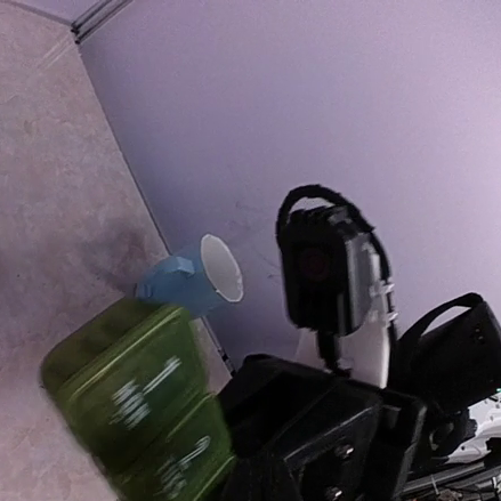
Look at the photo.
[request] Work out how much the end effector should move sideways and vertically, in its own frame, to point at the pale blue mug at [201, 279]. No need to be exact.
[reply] The in-plane displacement from the gripper axis to the pale blue mug at [201, 279] amounts to 2 inches left and 4 inches down.
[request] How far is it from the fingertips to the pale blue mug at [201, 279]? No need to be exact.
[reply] The gap between the jaw tips and the pale blue mug at [201, 279] is about 13 inches.
